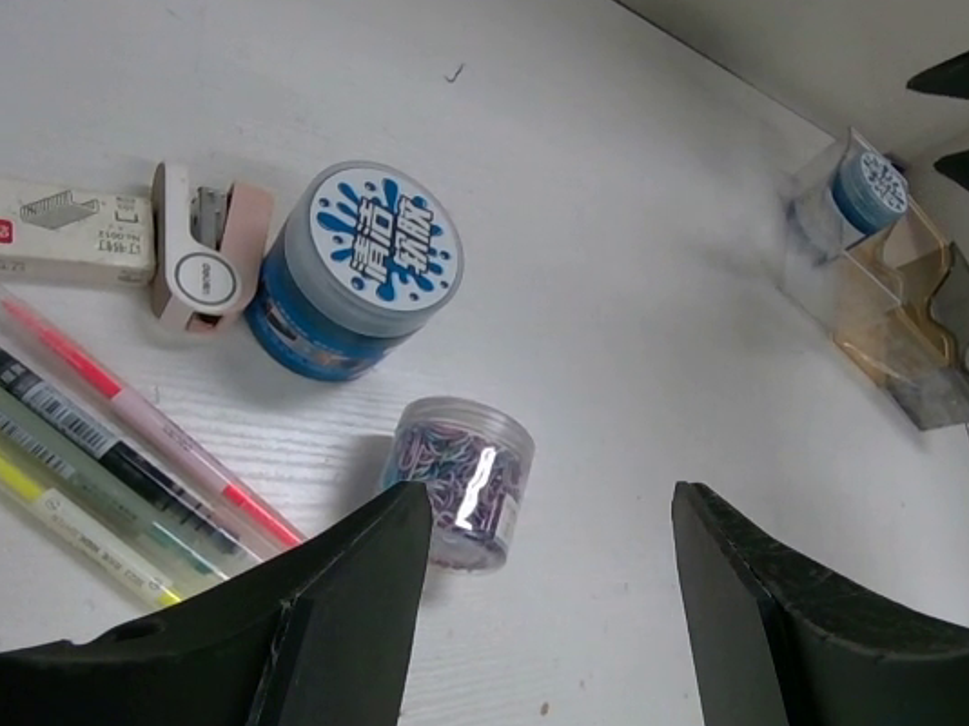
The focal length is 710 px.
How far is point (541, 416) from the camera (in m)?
0.371
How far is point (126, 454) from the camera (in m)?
0.240
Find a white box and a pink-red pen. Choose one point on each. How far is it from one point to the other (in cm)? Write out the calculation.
White box: pixel (60, 235), depth ~ 23.9 cm
Pink-red pen: pixel (129, 407), depth ~ 24.5 cm
Difference across the image ~ 6.2 cm
Depth difference = 24.5 - 23.9 = 0.6 cm
Straight-line distance = sqrt(difference across the image**2 + depth difference**2) = sqrt(6.2**2 + 0.6**2) = 6.2 cm
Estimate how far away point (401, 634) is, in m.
0.128
